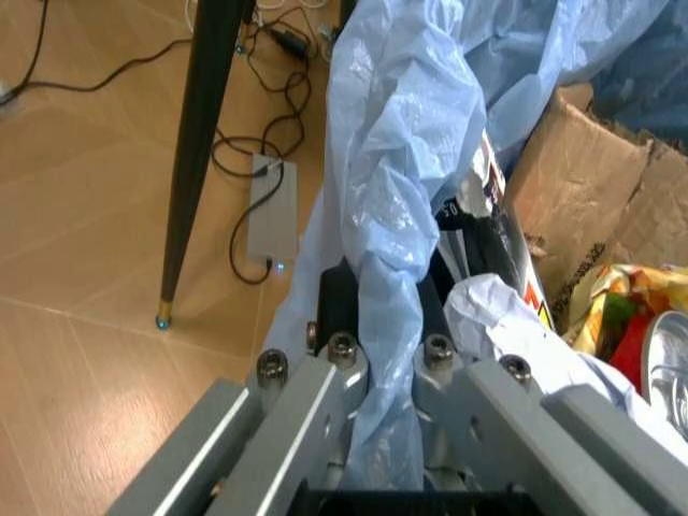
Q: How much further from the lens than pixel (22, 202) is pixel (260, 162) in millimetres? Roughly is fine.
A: 242 mm
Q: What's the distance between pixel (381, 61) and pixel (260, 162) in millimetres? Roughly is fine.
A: 973 mm
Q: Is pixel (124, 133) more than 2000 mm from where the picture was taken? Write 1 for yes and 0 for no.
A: 0
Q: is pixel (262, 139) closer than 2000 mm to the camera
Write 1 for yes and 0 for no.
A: 1
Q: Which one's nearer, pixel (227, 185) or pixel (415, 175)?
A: Pixel (415, 175)
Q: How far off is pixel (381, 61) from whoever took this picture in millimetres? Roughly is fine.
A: 109 mm
